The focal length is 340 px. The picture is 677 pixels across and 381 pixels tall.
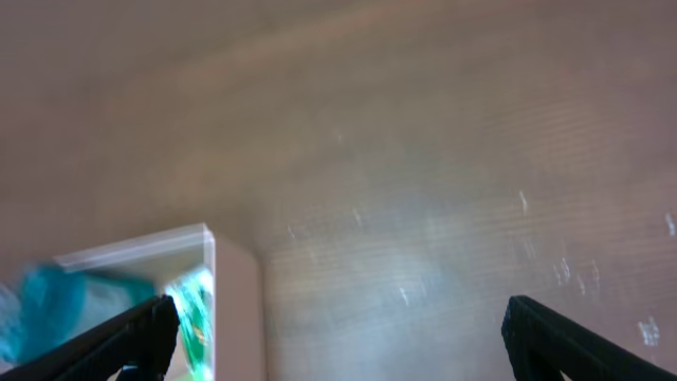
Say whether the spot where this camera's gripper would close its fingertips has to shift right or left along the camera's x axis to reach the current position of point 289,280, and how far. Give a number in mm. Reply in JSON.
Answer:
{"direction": "left", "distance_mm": 49}

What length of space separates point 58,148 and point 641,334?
766 millimetres

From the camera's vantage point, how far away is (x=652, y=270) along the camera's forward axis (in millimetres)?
296

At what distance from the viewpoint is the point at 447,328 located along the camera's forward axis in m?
0.313

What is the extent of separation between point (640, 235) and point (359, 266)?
10.24 inches

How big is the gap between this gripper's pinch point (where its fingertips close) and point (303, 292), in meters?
0.275

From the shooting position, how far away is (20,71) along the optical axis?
552mm

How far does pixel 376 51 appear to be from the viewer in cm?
47.7

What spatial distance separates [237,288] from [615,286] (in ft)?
1.099

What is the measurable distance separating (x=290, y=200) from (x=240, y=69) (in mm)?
247

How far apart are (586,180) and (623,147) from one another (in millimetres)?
54

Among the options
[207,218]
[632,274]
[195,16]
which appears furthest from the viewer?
[195,16]

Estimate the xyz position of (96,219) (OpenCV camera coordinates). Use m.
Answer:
(-0.325, 0.042, 0.463)

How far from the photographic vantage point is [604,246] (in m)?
0.312

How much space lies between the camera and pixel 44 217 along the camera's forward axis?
0.487 m

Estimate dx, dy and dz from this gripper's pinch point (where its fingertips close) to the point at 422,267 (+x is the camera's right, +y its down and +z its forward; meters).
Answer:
(0.087, 0.043, 0.246)

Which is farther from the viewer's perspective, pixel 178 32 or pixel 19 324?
pixel 178 32

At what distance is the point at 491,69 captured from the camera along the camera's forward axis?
42.2 cm

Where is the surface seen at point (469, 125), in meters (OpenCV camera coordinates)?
(0.154, -0.074, 0.395)

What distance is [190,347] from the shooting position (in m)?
0.330

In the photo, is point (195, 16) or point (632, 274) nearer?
point (632, 274)

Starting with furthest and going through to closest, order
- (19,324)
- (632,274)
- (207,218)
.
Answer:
(207,218) → (632,274) → (19,324)

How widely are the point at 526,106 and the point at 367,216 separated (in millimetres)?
221

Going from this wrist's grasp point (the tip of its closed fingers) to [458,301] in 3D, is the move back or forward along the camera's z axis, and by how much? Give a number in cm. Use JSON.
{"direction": "forward", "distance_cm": 22.6}

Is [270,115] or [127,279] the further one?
[270,115]

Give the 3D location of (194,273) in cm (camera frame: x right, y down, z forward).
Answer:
(-15.0, 8.9, 36.2)

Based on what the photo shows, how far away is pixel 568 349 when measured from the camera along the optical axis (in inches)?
2.66
